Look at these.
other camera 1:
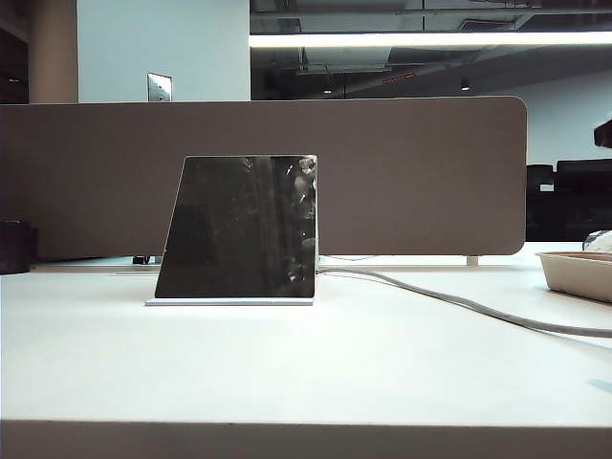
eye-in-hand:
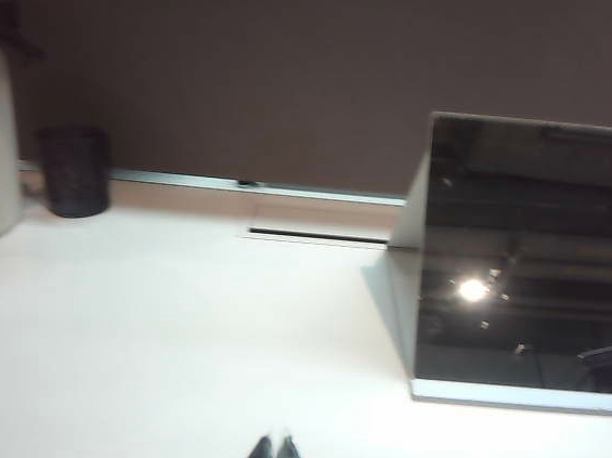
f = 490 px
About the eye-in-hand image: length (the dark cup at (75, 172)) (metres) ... 0.11
